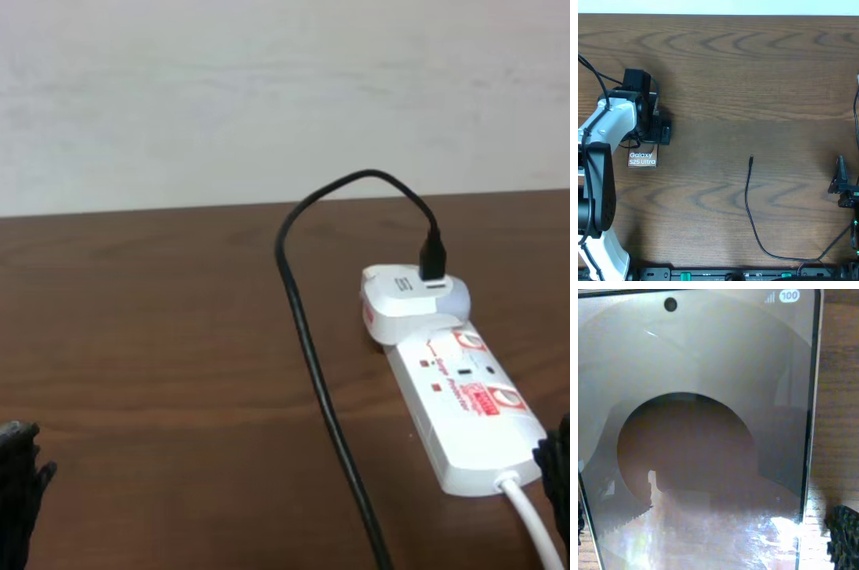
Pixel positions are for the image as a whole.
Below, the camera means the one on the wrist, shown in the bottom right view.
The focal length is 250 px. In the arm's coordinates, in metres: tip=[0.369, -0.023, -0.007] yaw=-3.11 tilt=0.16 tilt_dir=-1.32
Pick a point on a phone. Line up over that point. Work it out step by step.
Phone: pixel (692, 406)
Where the gripper would land: (707, 519)
Error right in the image ≈ -0.006 m
Error up in the image ≈ 0.044 m
Image right, in the arm's axes = (cos(yaw), sin(yaw)) = (cos(-3.11), sin(-3.11)) = (-1.000, -0.032)
Image up, in the arm's axes = (-sin(yaw), cos(yaw)) = (0.032, -1.000)
Move = error right × image right + error up × image up = -0.006 × (-1.000, -0.032) + 0.044 × (0.032, -1.000) = (0.007, -0.044) m
Goal = tip + move = (0.369, -0.023) + (0.007, -0.044) = (0.376, -0.067) m
Length of the move = √(0.007² + (-0.044)²) = 0.045 m
Lined up before moving (within 0.02 m)? 0.045 ≥ 0.02, so no
